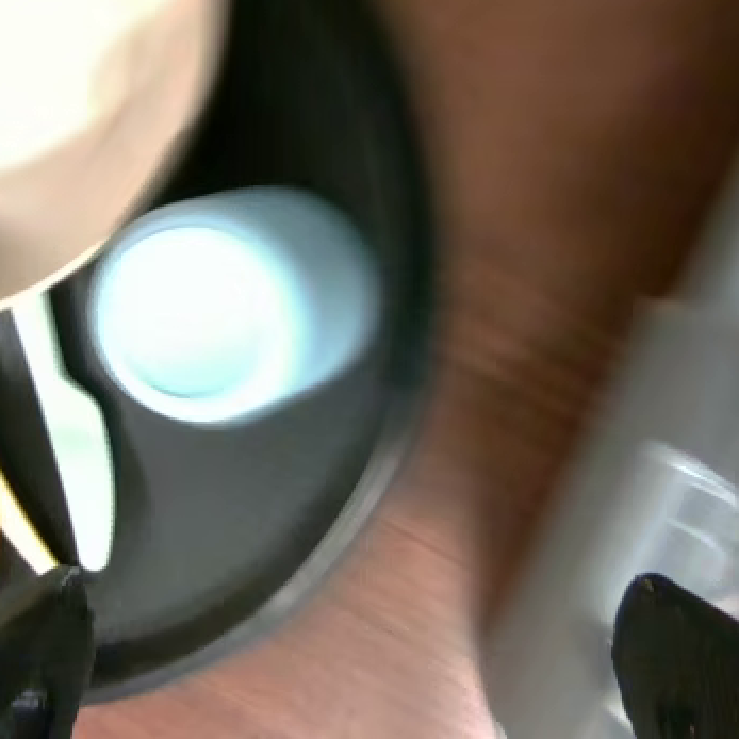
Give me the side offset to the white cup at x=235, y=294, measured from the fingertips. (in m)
0.030 to the left
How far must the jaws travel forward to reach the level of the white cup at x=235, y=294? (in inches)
3.5
